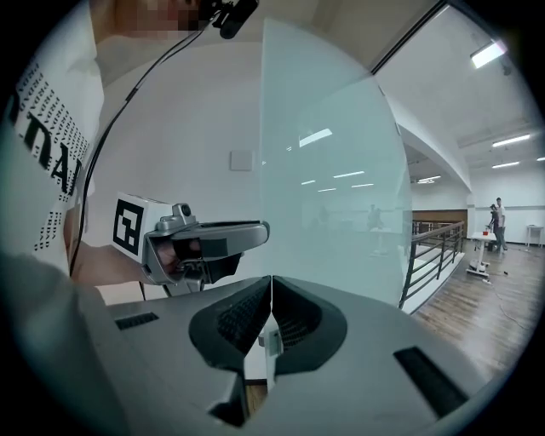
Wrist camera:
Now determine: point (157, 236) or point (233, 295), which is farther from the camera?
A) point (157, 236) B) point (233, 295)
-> A)
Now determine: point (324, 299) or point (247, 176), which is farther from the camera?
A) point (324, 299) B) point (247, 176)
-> B)
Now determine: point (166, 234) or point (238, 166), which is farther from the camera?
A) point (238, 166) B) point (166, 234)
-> A)
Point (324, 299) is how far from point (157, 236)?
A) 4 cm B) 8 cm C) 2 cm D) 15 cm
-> D)
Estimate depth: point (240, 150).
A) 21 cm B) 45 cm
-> B)
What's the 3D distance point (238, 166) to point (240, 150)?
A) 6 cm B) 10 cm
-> A)
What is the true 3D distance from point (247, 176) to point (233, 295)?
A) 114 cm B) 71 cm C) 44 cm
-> C)
